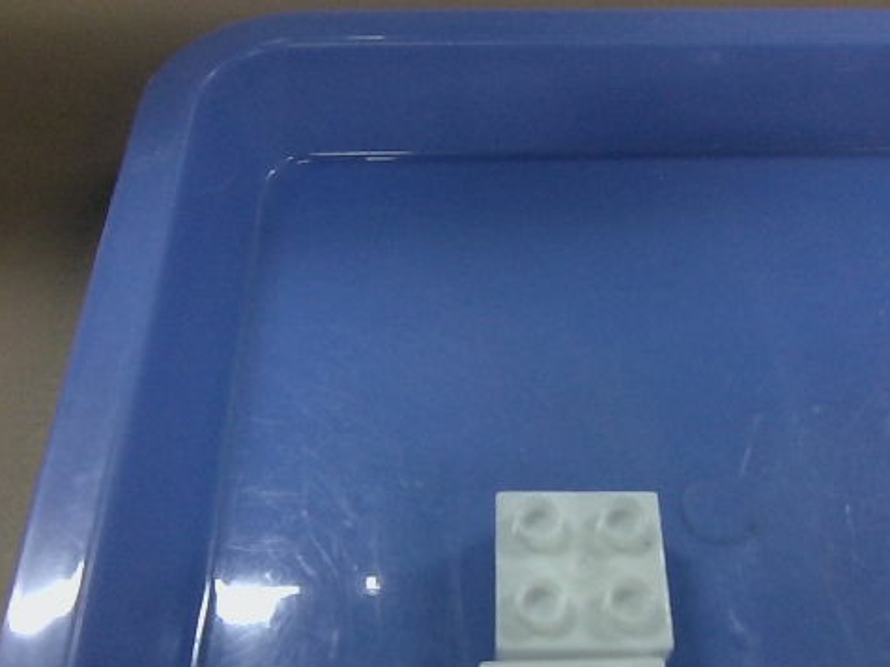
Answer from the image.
Which direction, right or left, would a camera pan that heads toward the block at pixel (582,568)?
a: left
b: right
Answer: b
Would panning the wrist camera slightly left bring the block at pixel (582,568) nearer the image centre?
a: no
b: yes
Answer: a
